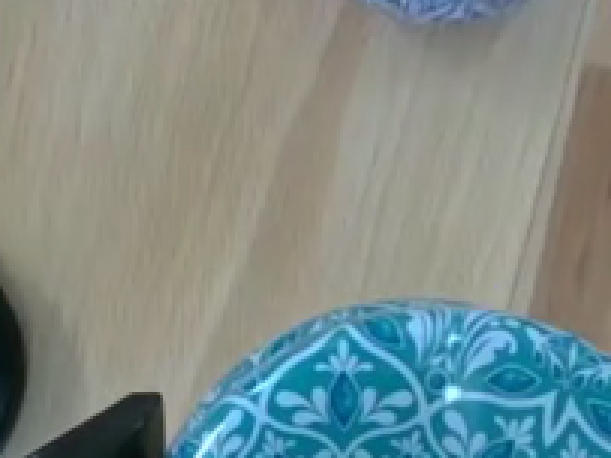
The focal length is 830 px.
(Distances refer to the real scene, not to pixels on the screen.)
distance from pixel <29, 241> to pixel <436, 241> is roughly 0.096 m
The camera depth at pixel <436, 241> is 0.198 m.
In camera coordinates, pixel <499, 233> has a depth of 0.198 m.
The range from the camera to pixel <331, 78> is 0.198 m.
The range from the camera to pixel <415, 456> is 0.075 m.
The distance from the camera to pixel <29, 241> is 0.197 m.
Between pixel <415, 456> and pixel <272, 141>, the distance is 0.131 m.
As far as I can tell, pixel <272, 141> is 0.198 m from the camera.
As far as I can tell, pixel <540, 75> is 0.197 m from the camera.
